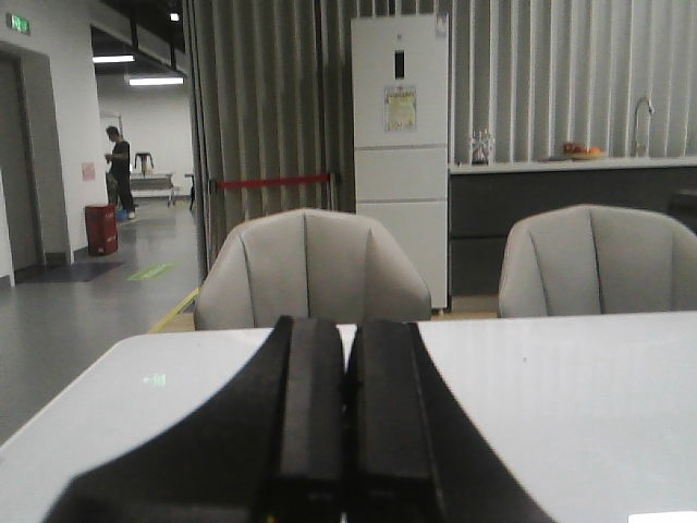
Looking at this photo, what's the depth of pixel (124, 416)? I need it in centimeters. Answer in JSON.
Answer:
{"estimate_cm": 61}
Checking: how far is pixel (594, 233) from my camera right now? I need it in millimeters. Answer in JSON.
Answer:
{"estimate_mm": 1132}
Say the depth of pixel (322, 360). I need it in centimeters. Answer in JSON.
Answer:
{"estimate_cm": 10}
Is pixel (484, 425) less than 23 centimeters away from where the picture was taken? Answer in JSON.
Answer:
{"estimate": false}
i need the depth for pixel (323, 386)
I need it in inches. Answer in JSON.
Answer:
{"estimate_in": 4}
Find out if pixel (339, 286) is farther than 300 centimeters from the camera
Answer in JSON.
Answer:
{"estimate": false}
